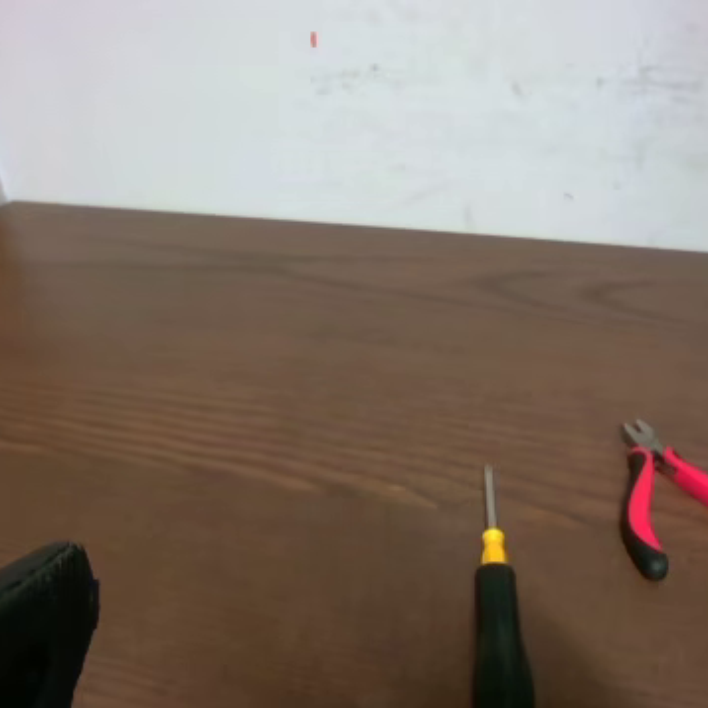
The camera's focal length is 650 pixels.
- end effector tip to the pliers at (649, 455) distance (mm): 285
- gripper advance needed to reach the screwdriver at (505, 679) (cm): 9
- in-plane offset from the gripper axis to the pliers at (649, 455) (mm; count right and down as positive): [130, 129]
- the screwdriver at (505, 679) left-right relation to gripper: right
